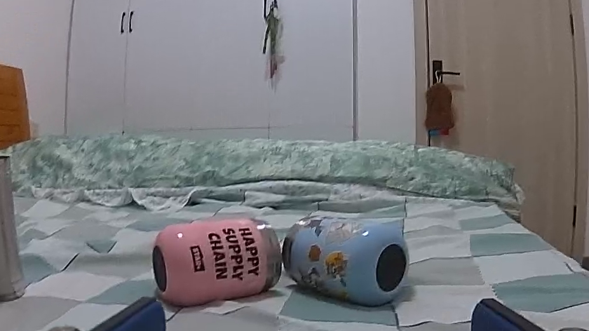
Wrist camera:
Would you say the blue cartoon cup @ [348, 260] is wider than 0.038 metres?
Yep
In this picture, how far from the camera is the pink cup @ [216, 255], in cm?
42.2 centimetres
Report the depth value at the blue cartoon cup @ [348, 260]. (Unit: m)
0.417 metres
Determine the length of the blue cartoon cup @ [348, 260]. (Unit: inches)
5.1 inches
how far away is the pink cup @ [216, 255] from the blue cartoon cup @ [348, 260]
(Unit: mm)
119 millimetres
